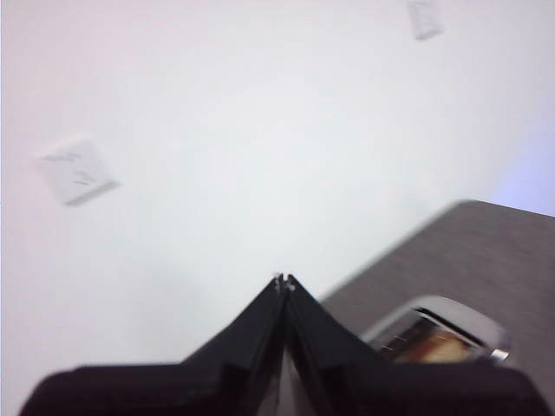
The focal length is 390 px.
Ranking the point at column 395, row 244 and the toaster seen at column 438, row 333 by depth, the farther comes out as the point at column 395, row 244.
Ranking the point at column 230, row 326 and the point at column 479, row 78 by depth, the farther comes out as the point at column 479, row 78.
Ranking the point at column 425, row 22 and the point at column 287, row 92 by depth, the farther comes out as the point at column 425, row 22.
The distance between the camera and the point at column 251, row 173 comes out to 84.5 cm.
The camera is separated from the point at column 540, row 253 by 87.5 cm.
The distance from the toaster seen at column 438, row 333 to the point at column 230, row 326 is 53.1 cm.
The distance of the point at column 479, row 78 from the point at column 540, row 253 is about 53.8 cm.
